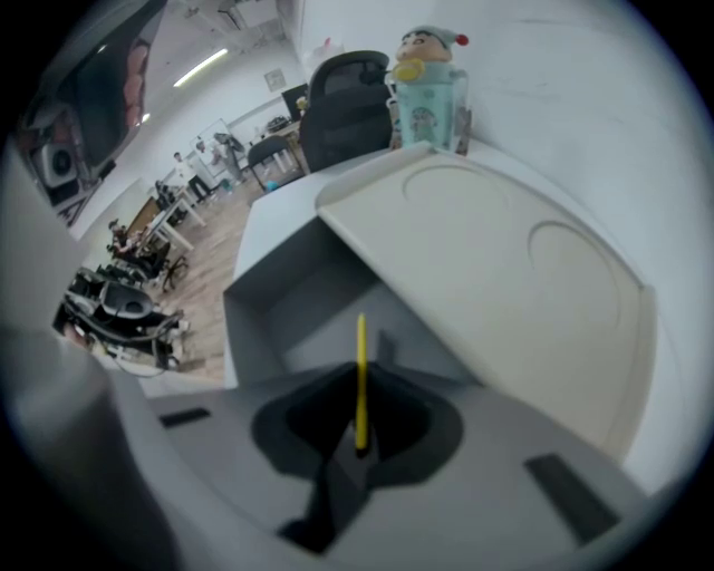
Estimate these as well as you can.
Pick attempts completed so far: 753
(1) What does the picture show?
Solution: A fisheye view of a gripper with a thin yellow object at its fingers, above an open box with a beige lid, with chairs and people in a room behind.
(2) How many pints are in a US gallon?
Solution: Eight pints
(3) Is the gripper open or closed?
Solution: Closed around something thin
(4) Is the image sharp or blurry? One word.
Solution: Blurry
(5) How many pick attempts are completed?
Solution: 753 pick attempts have been completed.
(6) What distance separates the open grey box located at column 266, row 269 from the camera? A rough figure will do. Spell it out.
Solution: Fourteen centimetres
